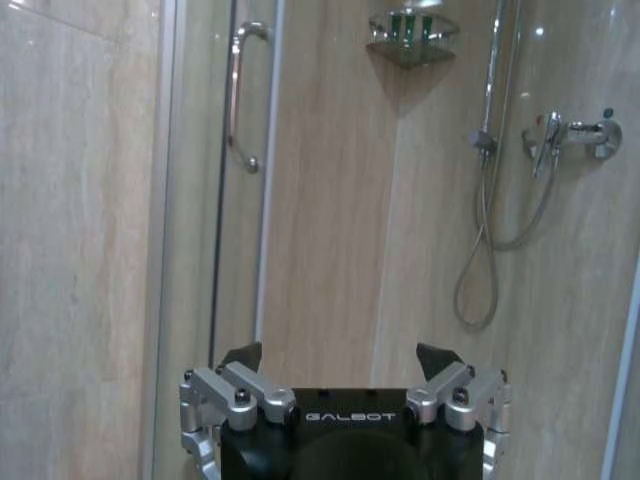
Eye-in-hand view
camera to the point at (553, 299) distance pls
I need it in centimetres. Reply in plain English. 85.2 cm, roughly.
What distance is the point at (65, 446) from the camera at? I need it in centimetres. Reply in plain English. It's about 73.6 cm away.
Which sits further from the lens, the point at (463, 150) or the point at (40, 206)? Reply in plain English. It's the point at (463, 150).
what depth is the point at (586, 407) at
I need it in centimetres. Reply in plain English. The camera is 79.7 cm from the point at (586, 407).
